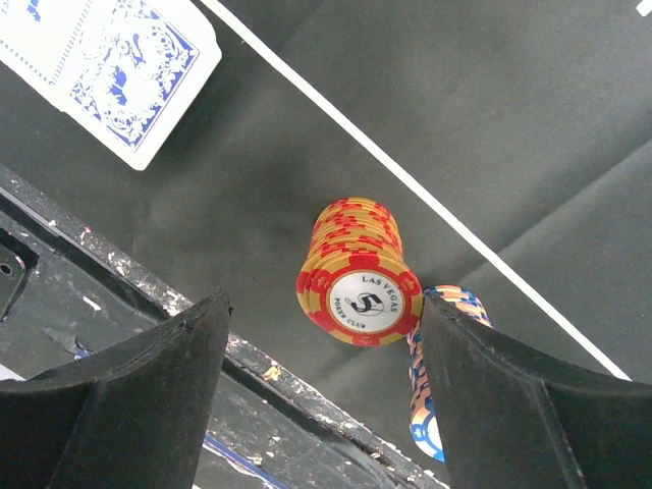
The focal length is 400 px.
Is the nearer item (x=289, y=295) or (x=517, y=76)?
(x=517, y=76)

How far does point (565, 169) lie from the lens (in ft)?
0.527

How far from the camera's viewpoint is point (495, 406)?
8.3 cm

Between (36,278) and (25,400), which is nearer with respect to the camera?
(25,400)

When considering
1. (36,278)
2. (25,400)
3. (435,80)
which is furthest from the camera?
(36,278)

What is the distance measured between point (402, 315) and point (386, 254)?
0.87 inches

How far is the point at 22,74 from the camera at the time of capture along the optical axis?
6.14 inches

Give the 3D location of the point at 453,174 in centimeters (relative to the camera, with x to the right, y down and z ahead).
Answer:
(5.4, -3.1, 16.9)

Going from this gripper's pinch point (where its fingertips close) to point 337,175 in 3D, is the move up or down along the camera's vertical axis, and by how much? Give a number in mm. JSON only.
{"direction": "up", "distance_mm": 52}

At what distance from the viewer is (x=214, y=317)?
131 mm

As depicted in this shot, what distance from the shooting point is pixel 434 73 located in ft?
0.496

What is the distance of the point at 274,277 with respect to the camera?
0.208 metres

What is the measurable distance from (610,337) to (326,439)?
18.4cm

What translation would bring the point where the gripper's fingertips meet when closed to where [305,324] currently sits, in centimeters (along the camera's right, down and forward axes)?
(-1.0, 2.2, 7.0)

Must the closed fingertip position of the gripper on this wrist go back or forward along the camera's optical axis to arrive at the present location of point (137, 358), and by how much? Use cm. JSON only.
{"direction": "back", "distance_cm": 6.4}

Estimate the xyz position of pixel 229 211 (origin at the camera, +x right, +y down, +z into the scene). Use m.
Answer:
(-0.047, -0.018, 0.193)

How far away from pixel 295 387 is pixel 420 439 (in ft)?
0.425

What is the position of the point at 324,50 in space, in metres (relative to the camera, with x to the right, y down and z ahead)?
(-0.001, -0.076, 0.153)

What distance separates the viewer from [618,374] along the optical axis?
0.204m

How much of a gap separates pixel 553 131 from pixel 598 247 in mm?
58

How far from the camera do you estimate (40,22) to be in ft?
0.478

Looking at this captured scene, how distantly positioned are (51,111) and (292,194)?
118 millimetres

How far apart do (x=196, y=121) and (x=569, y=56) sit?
0.489 ft

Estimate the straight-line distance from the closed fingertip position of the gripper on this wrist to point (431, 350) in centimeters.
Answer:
4.3

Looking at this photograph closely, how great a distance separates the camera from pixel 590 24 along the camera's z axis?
13.7 centimetres

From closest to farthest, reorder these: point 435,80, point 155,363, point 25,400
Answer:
point 25,400, point 155,363, point 435,80
